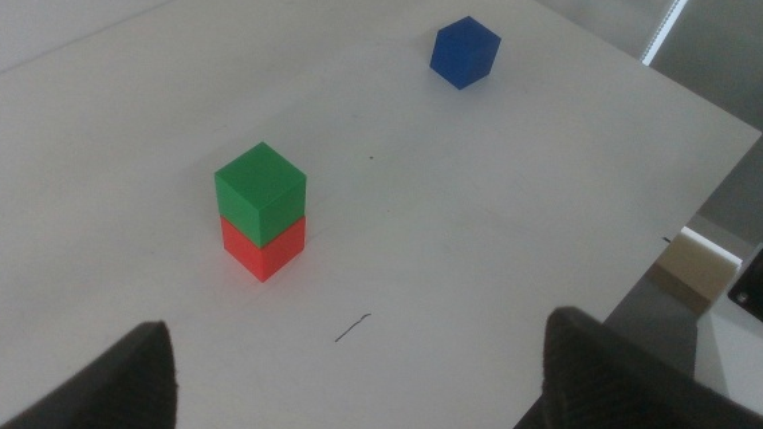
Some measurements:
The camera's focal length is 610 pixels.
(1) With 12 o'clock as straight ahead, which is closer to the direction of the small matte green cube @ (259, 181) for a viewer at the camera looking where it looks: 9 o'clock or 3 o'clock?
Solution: 9 o'clock
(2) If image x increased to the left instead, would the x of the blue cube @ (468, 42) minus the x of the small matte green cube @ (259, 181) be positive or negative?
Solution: Negative
